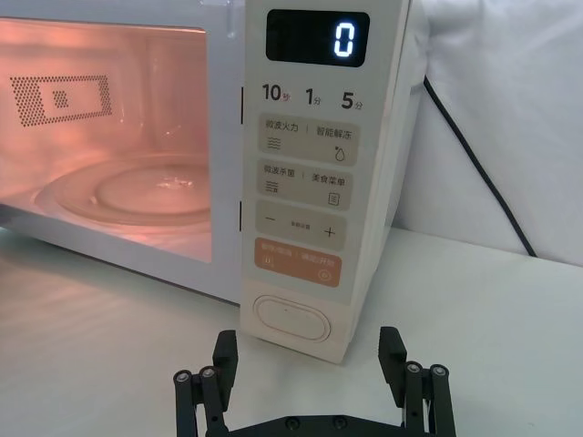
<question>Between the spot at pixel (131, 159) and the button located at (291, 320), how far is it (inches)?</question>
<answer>16.1</answer>
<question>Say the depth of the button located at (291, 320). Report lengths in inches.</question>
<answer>9.9</answer>
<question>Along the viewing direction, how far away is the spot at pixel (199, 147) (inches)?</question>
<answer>22.5</answer>
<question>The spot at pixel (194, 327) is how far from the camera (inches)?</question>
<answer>11.8</answer>
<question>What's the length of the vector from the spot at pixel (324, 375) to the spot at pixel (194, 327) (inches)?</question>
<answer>4.5</answer>
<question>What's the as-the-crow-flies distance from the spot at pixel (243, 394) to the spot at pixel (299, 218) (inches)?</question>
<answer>5.0</answer>
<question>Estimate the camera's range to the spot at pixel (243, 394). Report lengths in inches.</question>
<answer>9.5</answer>
